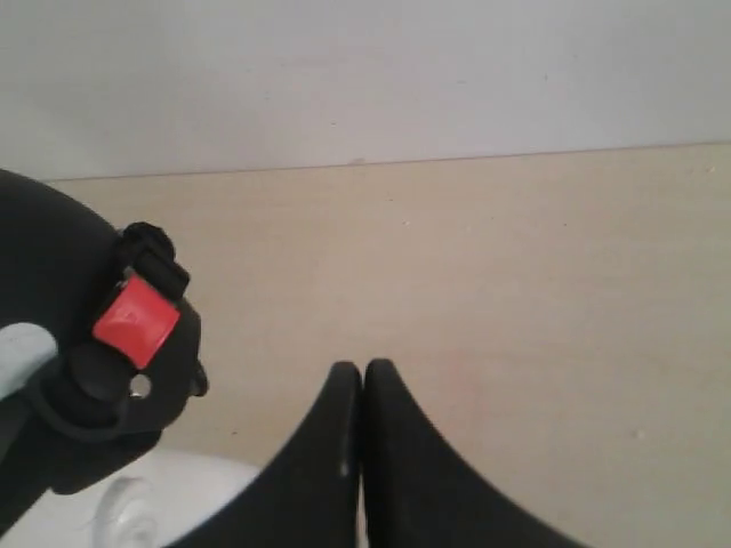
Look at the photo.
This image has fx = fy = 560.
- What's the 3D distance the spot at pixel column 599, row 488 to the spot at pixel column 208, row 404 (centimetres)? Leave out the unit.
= 34.3
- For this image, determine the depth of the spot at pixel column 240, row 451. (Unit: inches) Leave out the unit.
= 19.8
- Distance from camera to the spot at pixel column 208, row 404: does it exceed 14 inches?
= yes
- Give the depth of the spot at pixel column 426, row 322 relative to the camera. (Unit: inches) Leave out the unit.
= 20.8
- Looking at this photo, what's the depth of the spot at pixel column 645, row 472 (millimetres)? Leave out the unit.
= 410
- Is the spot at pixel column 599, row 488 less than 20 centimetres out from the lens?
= no
